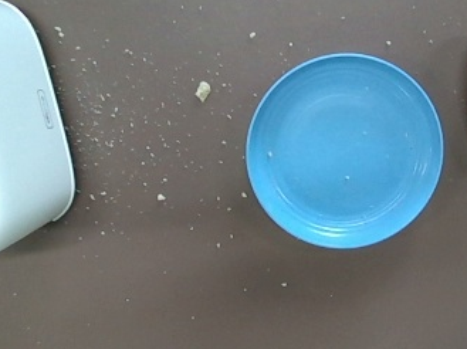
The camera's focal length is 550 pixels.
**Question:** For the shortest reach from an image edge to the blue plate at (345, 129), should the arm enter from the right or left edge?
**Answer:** right

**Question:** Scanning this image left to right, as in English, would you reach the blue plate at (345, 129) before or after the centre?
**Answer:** after

